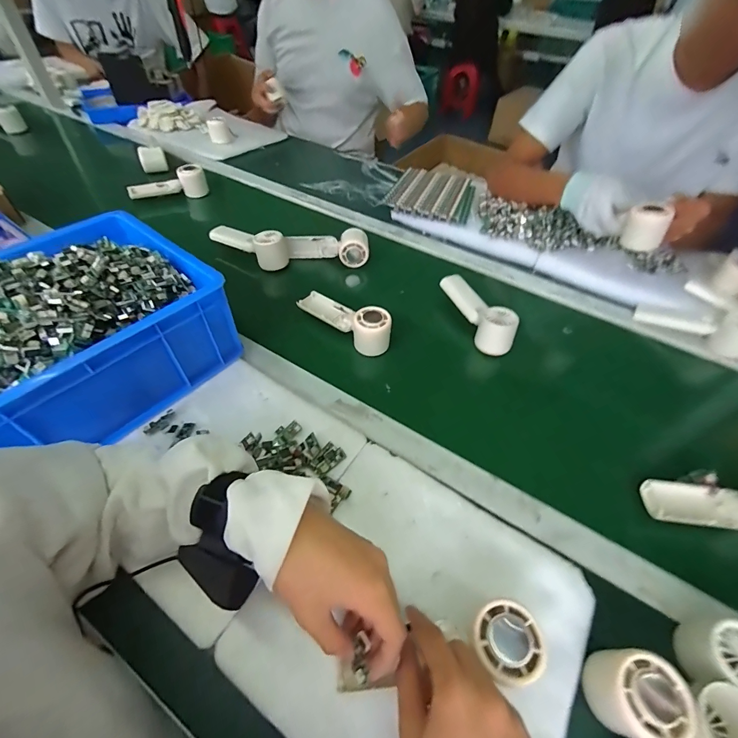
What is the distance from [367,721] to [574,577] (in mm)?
228

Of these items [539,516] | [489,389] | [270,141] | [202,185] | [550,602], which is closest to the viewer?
[550,602]

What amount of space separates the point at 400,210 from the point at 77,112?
1101 mm

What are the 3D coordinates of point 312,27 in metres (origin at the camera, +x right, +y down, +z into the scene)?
(-0.171, -1.035, 1.094)

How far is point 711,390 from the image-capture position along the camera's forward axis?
607 millimetres

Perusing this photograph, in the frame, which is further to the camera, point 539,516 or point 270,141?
point 270,141

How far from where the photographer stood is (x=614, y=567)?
0.372 m

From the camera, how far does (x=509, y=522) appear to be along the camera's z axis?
0.397m

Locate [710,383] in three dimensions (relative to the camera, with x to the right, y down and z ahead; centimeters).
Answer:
(57.5, 2.5, 60.8)

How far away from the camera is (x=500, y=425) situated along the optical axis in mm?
598

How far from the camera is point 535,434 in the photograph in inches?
22.62

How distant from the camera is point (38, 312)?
0.343 meters

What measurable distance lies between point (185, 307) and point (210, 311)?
0.032m

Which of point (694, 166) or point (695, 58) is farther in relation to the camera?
point (694, 166)

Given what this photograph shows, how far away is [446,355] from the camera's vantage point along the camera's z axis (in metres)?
0.608

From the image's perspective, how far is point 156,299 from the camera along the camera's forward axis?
1.336 feet

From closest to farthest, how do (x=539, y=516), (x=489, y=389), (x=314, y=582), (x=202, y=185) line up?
1. (x=314, y=582)
2. (x=539, y=516)
3. (x=489, y=389)
4. (x=202, y=185)

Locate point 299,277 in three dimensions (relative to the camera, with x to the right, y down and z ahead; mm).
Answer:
(-136, -178, 704)

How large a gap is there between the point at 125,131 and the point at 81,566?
1.259 metres

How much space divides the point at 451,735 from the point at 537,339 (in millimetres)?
671

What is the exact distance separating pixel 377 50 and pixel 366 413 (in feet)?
3.957

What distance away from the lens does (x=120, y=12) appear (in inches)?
55.76

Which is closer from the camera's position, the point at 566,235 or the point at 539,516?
the point at 539,516
